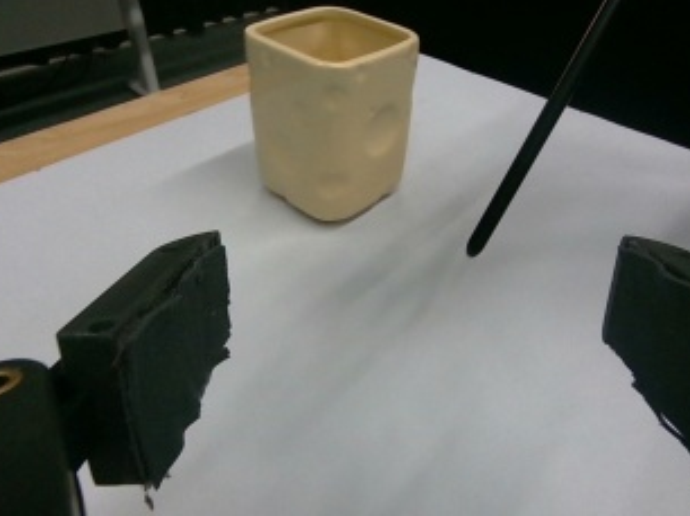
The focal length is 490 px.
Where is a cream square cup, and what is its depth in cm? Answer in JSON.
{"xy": [330, 122], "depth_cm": 27.1}
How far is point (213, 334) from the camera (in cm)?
9.1
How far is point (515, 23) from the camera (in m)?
0.918
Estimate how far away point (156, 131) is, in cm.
40.4
